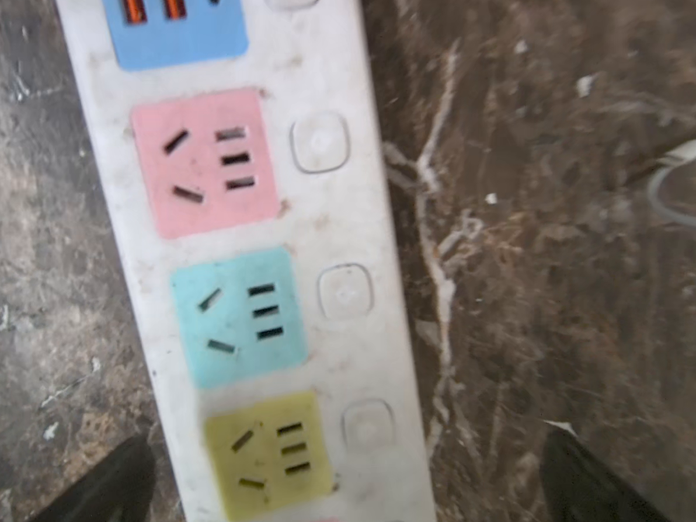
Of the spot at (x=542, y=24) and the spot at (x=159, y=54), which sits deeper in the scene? spot at (x=542, y=24)
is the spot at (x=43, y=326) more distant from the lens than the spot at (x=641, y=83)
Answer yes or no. no
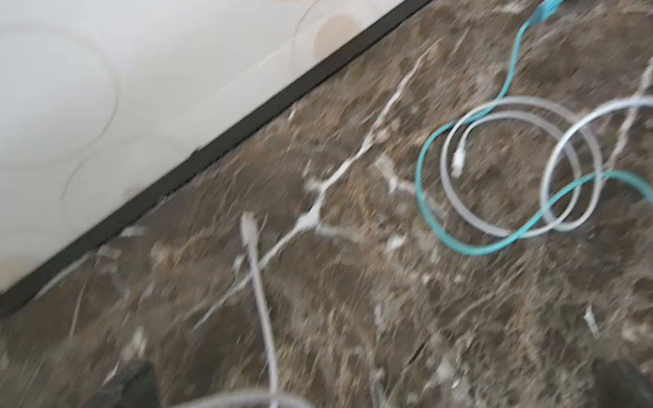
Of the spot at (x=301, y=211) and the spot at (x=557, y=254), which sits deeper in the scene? spot at (x=301, y=211)
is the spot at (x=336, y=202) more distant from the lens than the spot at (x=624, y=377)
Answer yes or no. yes
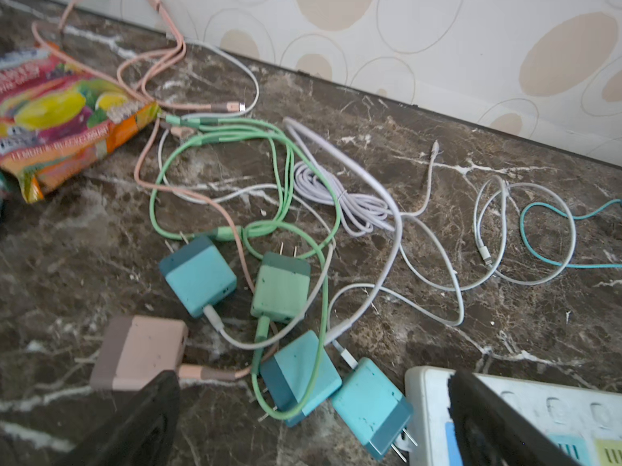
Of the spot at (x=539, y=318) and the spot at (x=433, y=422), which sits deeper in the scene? spot at (x=539, y=318)
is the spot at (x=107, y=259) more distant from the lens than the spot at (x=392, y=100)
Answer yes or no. no
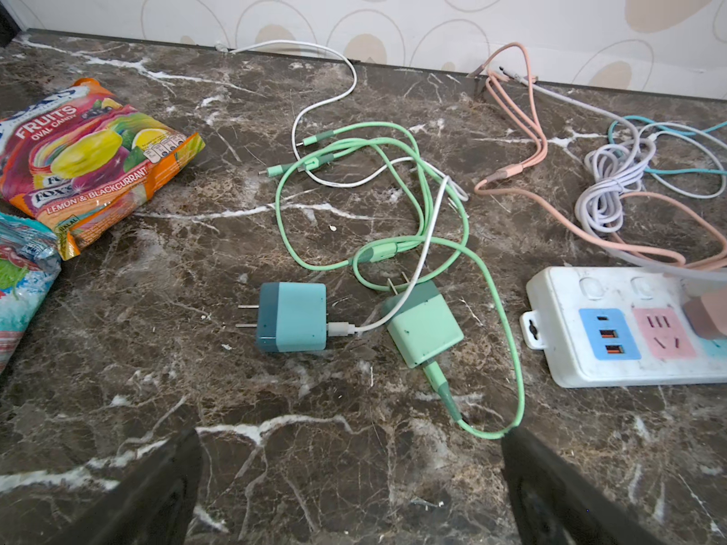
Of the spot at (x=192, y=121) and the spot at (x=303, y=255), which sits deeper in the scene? spot at (x=192, y=121)
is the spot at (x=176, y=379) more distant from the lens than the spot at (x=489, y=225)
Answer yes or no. no
